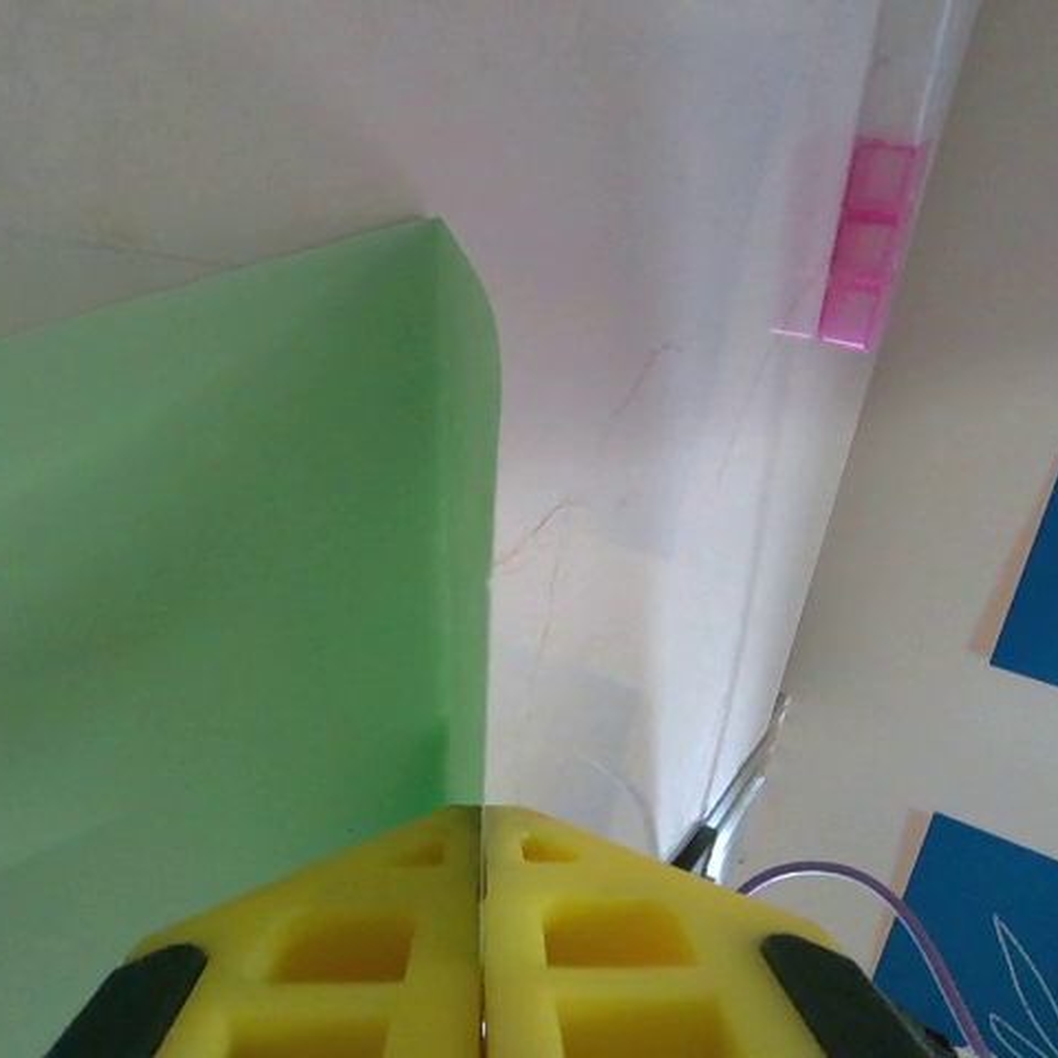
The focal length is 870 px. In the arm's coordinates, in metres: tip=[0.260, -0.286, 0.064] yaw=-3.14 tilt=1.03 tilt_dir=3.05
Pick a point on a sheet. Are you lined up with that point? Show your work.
Sheet: pixel (159, 596)
Where the gripper would land if lowered vertically: (179, 701)
Gap right in the image ≈ 0.000 m
Gap up in the image ≈ 0.017 m
Image right, in the arm's axes = (cos(yaw), sin(yaw)) = (cos(-3.14), sin(-3.14)) = (-1.000, -0.002)
Image up, in the arm's axes = (-sin(yaw), cos(yaw)) = (0.002, -1.000)
Move = gap right × image right + gap up × image up = 0.000 × (-1.000, -0.002) + 0.017 × (0.002, -1.000) = (0.000, -0.017) m
Target = tip + move = (0.260, -0.286) + (0.000, -0.017) = (0.260, -0.303) m
Length of the move = √(0.000² + (-0.017)²) = 0.017 m
Lined up (within 0.02 m)? 0.017 < 0.02, so yes
